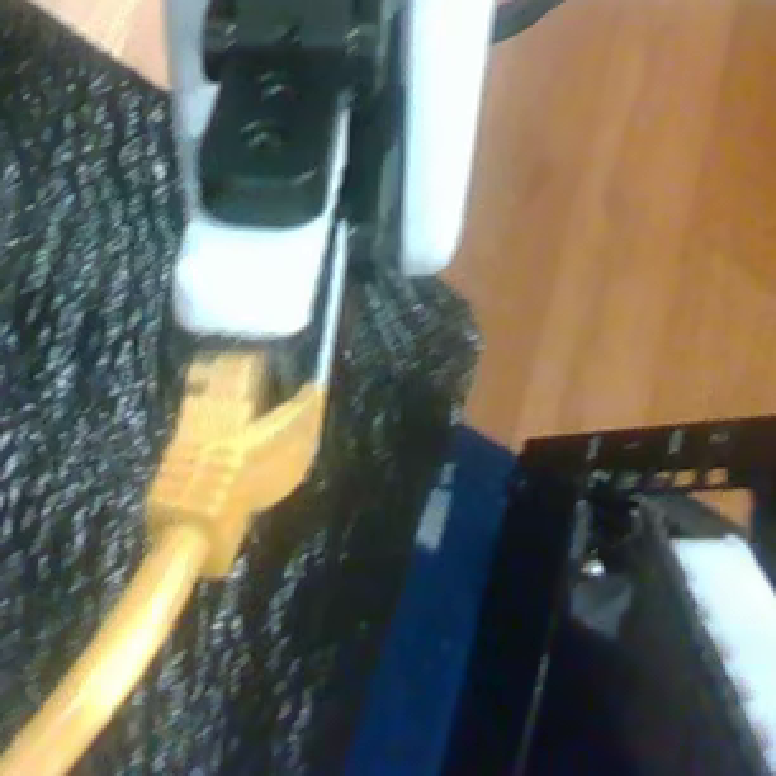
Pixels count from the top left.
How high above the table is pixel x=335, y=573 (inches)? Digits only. 0.0
